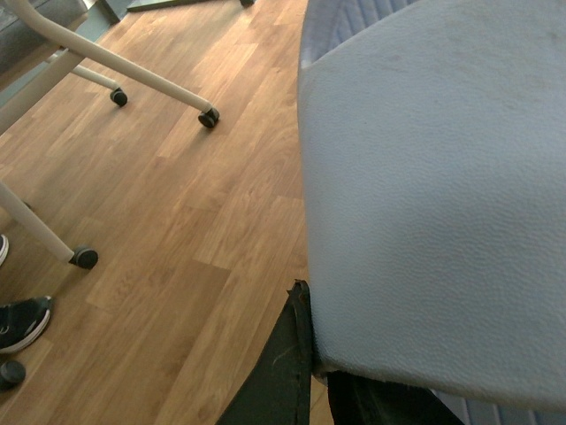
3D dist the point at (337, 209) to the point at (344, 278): 0.5 in
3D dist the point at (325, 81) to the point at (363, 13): 1.6 in
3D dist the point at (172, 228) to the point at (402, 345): 31.7 in
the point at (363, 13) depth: 4.2 in
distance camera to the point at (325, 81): 3.2 in
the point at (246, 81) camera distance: 41.7 in
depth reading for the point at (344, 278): 2.8 in
